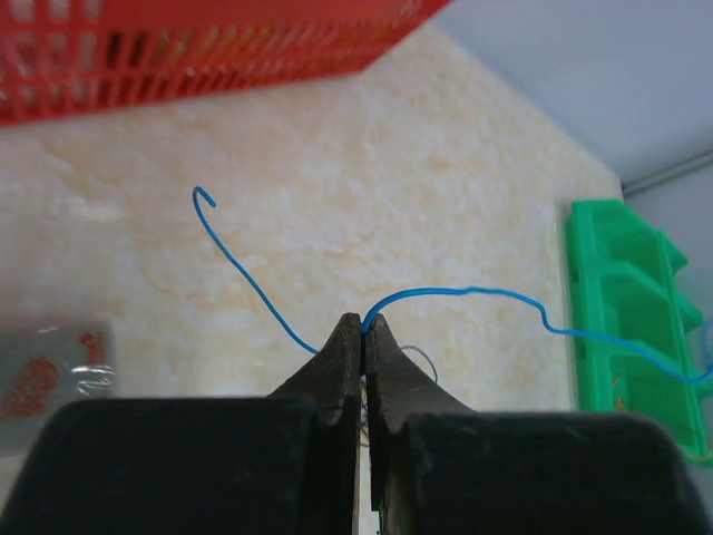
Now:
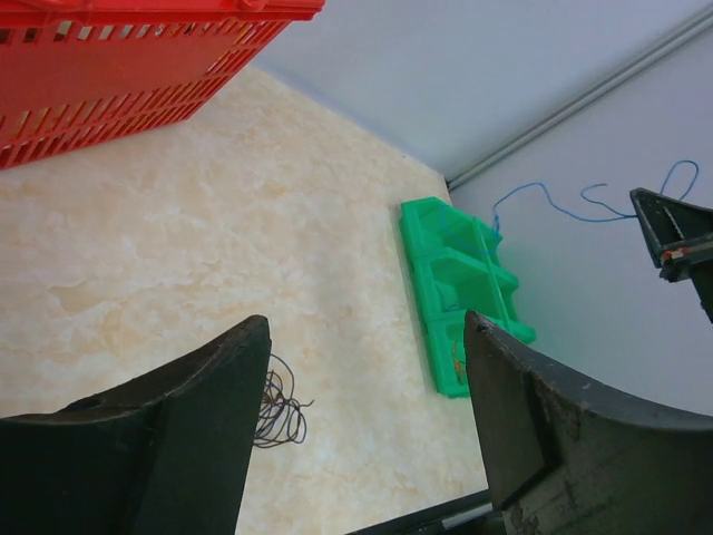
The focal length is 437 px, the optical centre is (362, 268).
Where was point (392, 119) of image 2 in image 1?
[575, 103]
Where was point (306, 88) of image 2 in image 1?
[485, 57]
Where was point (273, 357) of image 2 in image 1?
[417, 351]
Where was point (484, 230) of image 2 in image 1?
[669, 248]
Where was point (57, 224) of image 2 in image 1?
[221, 164]
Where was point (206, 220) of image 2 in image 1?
[365, 184]
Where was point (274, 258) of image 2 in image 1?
[428, 239]
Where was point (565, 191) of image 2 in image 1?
out of view
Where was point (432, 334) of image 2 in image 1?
[591, 362]
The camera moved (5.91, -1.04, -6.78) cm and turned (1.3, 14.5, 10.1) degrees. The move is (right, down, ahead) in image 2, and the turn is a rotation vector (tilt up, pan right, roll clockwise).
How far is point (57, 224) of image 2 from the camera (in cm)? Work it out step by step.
In image 1: (221, 164)
Lens distortion: small
Corrected for the turn = (221, 164) rotated by (-1.3, -14.5, -10.1) degrees = (68, 202)
Shift in y = 202 - 224 = -22 px
Pixels from centre = 202 - 268 = -66 px
Depth = (focal length * move down - pixels from centre * move ahead) / shift = (437 * (-1.04) - (-66) * (-6.78)) / (-22) = (-454.48 - 447.48) / (-22) = -901.96 / (-22) = 41.0 cm
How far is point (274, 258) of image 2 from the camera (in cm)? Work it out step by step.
In image 1: (428, 239)
Lens distortion: small
Corrected for the turn = (428, 239) rotated by (-1.3, -14.5, -10.1) degrees = (312, 248)
Shift in x = 312 - 274 = 38 px
Pixels from centre = 312 - 362 = -50 px
Depth = (focal length * move right - pixels from centre * move ahead) / shift = (437 * 5.91 - (-50) * (-6.78)) / 38 = (2582.67 - 339) / 38 = 2243.67 / 38 = 59.0 cm
